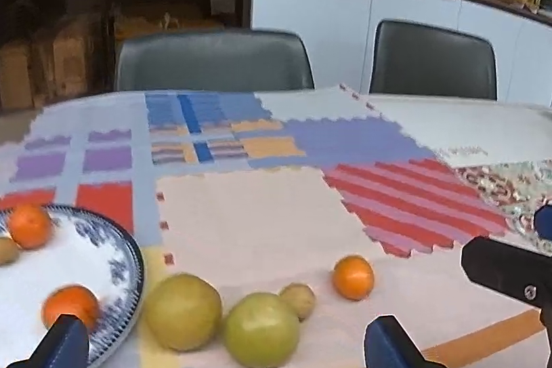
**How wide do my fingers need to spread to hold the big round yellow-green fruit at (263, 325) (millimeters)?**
A gripper closing on the big round yellow-green fruit at (263, 325) needs an opening of about 47 mm.

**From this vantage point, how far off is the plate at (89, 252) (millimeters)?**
The plate at (89, 252) is at a depth of 340 mm.

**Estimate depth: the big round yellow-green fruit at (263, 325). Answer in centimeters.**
The big round yellow-green fruit at (263, 325) sits 24.1 cm from the camera.

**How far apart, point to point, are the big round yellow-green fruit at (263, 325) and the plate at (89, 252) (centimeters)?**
The straight-line distance between the big round yellow-green fruit at (263, 325) and the plate at (89, 252) is 17.3 cm.

